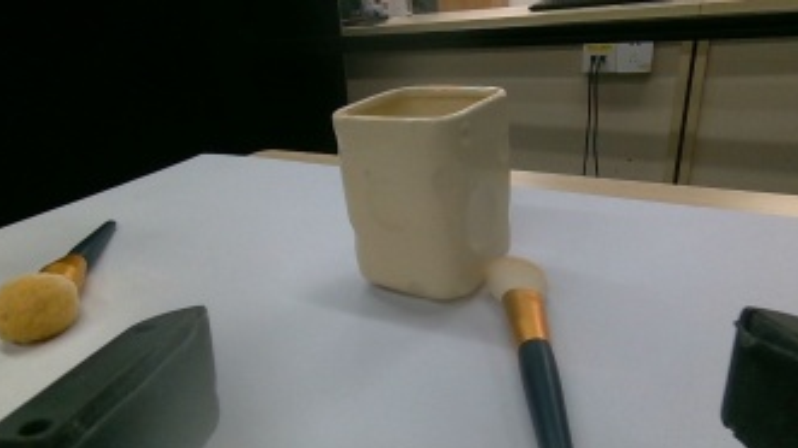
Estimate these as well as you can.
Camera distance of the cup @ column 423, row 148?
0.260 m from the camera.
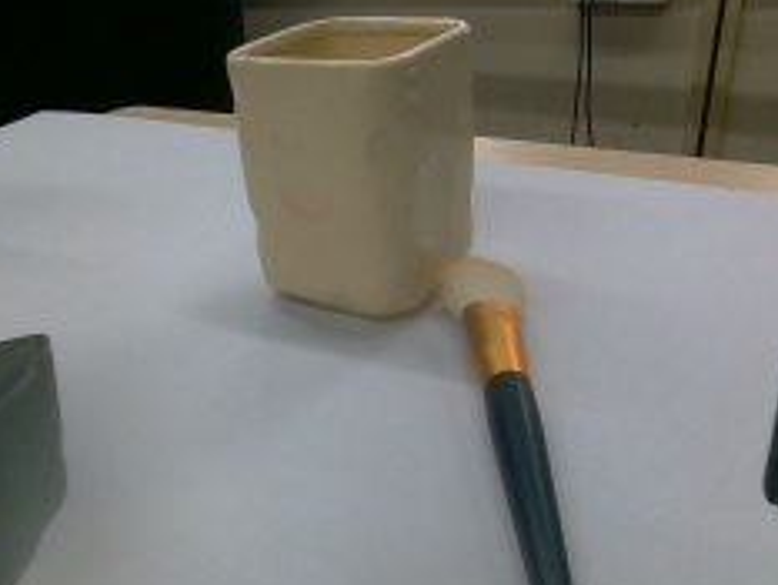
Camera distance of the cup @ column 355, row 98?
0.256 m from the camera.
